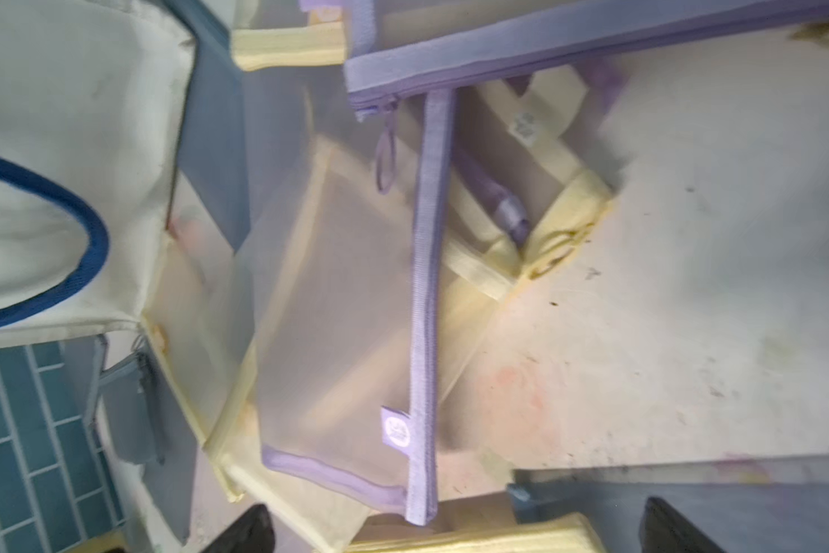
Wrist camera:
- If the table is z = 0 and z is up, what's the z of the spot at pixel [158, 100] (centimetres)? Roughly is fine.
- 2 cm
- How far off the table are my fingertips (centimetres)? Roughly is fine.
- 9 cm
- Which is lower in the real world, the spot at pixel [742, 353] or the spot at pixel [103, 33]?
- the spot at pixel [742, 353]
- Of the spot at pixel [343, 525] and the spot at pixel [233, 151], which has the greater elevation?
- the spot at pixel [343, 525]
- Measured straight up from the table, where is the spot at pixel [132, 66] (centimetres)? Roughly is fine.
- 3 cm
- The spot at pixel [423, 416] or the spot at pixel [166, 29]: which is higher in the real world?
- the spot at pixel [423, 416]
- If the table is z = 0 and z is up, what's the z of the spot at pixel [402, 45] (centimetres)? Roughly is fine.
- 5 cm
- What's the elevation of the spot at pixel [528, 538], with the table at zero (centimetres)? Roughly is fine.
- 2 cm
